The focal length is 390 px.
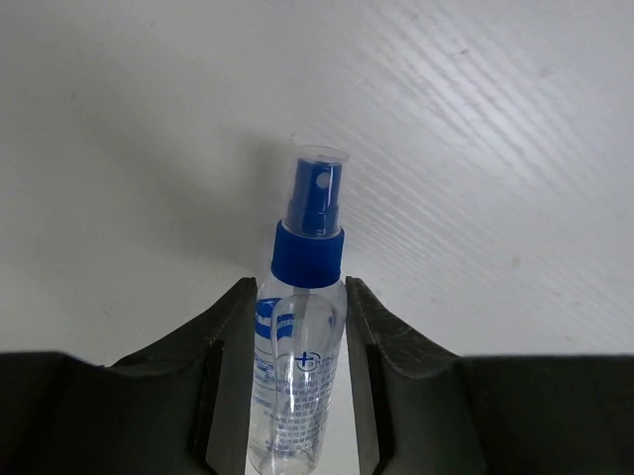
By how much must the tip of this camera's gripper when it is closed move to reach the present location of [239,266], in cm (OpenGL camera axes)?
(-2.8, 0.6, -1.1)

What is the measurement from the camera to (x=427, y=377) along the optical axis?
4.3 centimetres

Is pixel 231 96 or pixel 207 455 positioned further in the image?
pixel 231 96

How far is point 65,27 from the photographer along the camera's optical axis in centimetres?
12.5

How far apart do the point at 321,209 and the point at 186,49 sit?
7.2 centimetres

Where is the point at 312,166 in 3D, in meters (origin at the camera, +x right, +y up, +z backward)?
(-0.002, 0.024, -0.122)

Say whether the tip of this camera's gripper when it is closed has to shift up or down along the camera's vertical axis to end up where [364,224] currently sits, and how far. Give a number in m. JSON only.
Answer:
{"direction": "up", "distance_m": 0.024}

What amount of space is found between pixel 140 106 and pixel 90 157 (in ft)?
0.088

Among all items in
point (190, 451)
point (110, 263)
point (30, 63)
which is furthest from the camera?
point (110, 263)

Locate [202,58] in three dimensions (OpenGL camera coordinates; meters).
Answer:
(-0.040, 0.063, -0.132)

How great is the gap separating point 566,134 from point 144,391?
0.571 feet

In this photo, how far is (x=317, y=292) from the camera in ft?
0.440

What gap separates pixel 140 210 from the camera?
14.8 centimetres

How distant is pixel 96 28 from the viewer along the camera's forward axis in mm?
126

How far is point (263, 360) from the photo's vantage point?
0.141 meters

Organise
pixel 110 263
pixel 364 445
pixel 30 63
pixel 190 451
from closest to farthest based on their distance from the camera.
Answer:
pixel 190 451, pixel 364 445, pixel 30 63, pixel 110 263

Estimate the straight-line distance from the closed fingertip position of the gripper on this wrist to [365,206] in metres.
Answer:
0.040

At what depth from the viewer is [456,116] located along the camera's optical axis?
148 mm

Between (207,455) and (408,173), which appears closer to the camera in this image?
(207,455)

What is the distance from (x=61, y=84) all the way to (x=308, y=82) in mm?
84

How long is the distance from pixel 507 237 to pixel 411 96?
0.249 ft

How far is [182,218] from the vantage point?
0.151 m

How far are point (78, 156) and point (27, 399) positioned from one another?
12.9 cm

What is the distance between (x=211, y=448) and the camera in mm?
78

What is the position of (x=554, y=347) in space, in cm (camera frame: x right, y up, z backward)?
(11.9, -5.3, -19.5)

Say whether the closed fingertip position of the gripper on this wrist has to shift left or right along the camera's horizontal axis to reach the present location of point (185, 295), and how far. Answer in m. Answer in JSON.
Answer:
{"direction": "left", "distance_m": 0.051}

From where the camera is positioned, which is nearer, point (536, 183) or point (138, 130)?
point (138, 130)
